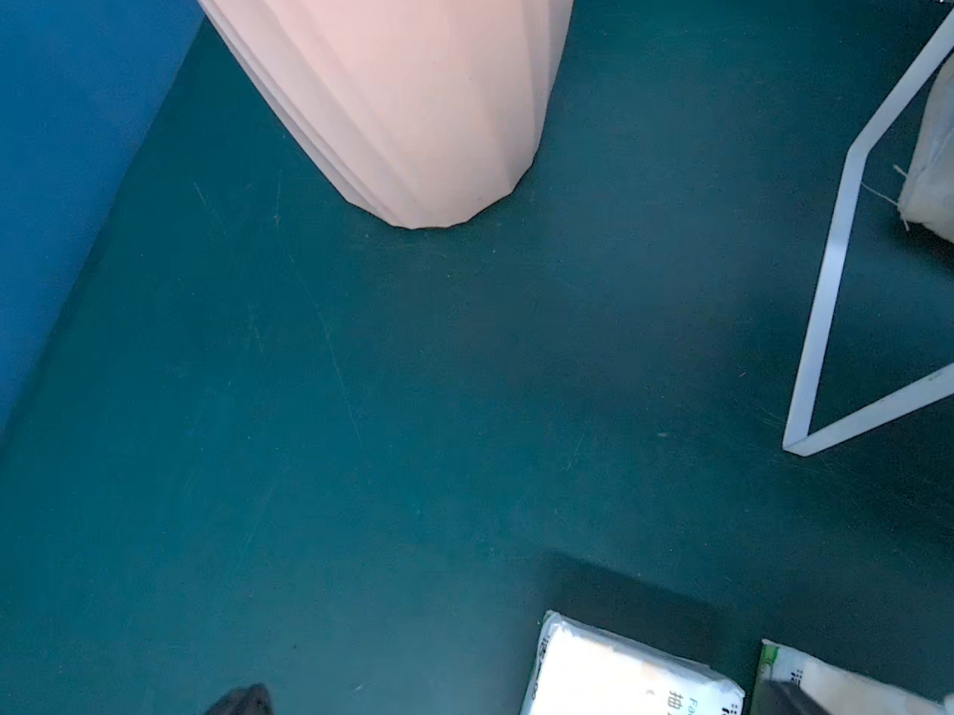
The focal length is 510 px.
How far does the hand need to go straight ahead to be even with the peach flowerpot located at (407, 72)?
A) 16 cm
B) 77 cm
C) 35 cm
A) 16 cm
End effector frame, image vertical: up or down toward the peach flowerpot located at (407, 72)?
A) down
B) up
B) up
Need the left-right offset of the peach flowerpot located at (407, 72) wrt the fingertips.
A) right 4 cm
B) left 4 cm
B) left 4 cm
